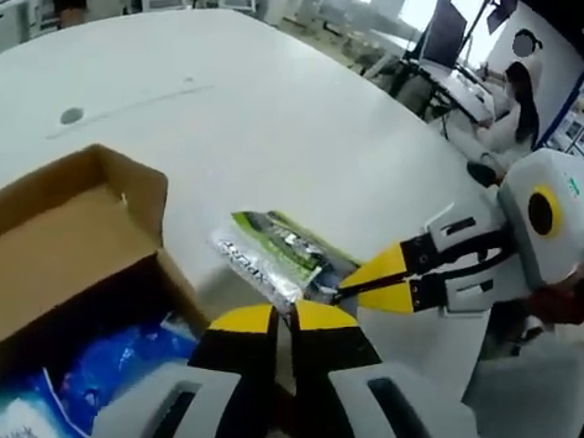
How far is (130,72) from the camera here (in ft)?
1.133

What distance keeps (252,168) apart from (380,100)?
443 millimetres

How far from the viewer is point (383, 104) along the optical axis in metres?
0.562

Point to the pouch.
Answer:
(273, 254)

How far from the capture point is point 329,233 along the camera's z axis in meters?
0.280

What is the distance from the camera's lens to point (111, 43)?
1.287 feet

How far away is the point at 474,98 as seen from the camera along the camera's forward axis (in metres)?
0.690

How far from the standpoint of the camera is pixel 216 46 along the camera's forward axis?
49.6 centimetres

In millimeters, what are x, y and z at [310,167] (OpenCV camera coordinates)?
(24, -67, 335)

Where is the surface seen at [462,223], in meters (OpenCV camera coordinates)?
(0.112, 0.007, 0.146)

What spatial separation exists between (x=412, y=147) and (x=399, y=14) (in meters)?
4.603

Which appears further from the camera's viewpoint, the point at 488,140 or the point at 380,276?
the point at 488,140

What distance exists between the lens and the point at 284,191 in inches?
11.65

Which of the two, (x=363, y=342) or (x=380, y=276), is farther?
(x=380, y=276)

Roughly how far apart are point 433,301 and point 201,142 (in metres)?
0.295

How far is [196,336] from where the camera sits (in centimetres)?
14.1

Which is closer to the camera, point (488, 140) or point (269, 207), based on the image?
point (269, 207)

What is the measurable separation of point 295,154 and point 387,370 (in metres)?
0.310

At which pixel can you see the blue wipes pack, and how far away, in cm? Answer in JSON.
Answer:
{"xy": [109, 371], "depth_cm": 10.2}
